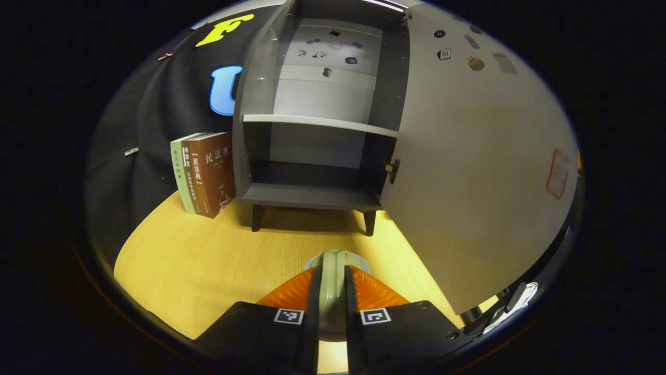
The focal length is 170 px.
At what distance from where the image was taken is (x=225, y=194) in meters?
0.521

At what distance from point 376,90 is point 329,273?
0.659 metres

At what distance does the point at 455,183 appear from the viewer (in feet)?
0.643

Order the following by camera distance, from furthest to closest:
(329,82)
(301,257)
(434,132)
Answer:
(329,82)
(301,257)
(434,132)

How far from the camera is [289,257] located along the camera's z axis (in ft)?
1.237

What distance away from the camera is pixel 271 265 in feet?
1.122

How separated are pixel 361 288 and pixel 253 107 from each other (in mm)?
452

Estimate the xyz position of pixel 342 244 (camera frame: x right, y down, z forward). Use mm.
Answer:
(31, 172, 444)

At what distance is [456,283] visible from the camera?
150 millimetres

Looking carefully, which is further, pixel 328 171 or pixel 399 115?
pixel 328 171

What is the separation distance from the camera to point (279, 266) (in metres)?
0.344

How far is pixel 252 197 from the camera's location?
365mm

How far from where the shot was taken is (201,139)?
337mm

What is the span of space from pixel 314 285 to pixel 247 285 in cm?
30.0

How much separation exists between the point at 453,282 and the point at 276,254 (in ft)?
1.272

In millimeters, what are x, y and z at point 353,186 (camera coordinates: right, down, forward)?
(65, -11, 491)

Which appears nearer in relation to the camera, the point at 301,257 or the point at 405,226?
the point at 405,226

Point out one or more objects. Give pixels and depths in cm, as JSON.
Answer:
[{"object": "door", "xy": [468, 172], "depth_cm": 17.2}, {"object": "cabinet shelf", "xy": [318, 122], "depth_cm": 30.9}, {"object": "wooden table", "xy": [208, 260], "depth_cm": 30.2}]
